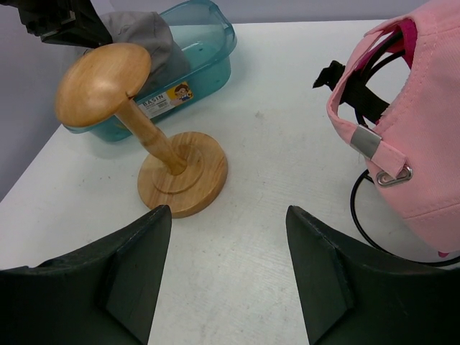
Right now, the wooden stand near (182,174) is 305 mm from the gripper tips.
